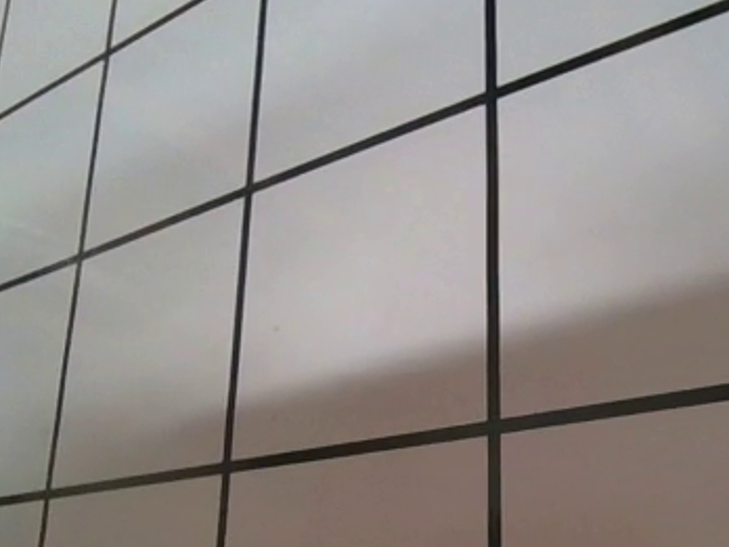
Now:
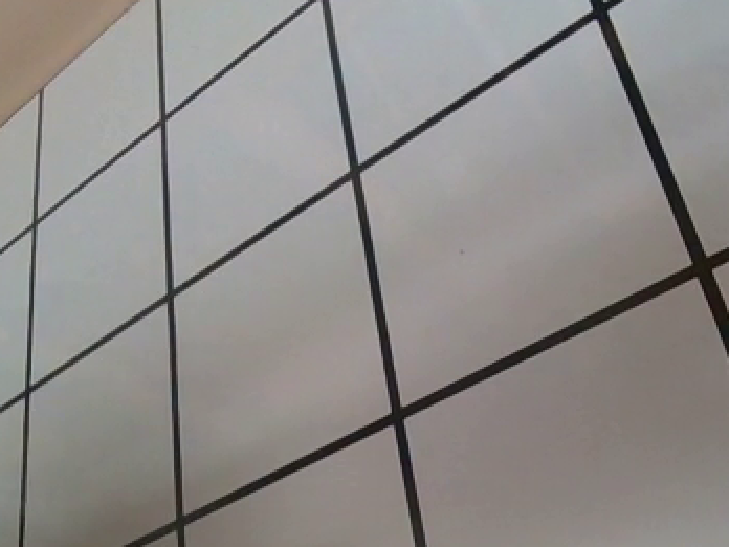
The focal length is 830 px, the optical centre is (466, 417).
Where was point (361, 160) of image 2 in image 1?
out of view
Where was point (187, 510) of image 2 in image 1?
[507, 412]
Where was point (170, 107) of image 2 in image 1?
out of view
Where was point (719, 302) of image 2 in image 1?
out of view
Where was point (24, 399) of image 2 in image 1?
[242, 198]
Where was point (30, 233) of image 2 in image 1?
out of view
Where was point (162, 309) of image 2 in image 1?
[476, 112]
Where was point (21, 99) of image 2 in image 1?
out of view
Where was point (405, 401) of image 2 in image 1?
out of view
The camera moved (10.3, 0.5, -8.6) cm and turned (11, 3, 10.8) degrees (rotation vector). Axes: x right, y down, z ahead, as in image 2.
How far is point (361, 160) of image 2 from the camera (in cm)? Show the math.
In image 1: out of view, so can't triangulate
Estimated depth: about 29.9 cm
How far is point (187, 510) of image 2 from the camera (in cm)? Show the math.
In image 1: (507, 412)
Lens distortion: small
With the camera's turn undone = (507, 412) rotated by (-11, -3, -10.8) degrees = (477, 568)
Disparity in x = 477 - 187 = 290 px
Pixels from centre = 477 - 466 = 11 px
Depth = (focal length * move right - pixels from centre * move ahead) / disparity = (830 * 10.3 - 11 * (-8.6)) / 290 = (8549 - (-94.6)) / 290 = 8643.6 / 290 = 29.8 cm
